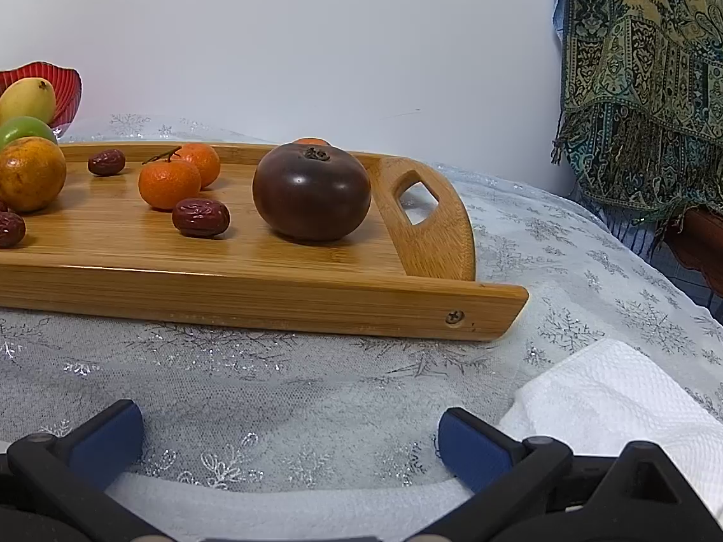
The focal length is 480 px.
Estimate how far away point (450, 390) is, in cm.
16.7
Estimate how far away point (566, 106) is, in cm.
57.0
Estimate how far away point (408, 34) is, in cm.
60.6
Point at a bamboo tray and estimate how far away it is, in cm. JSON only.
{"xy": [409, 295], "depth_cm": 18.0}
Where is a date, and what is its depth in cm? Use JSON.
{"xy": [196, 217], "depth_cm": 24.2}
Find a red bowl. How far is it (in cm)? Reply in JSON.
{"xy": [66, 83], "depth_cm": 52.5}
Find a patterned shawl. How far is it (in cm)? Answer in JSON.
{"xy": [653, 83], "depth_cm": 46.1}
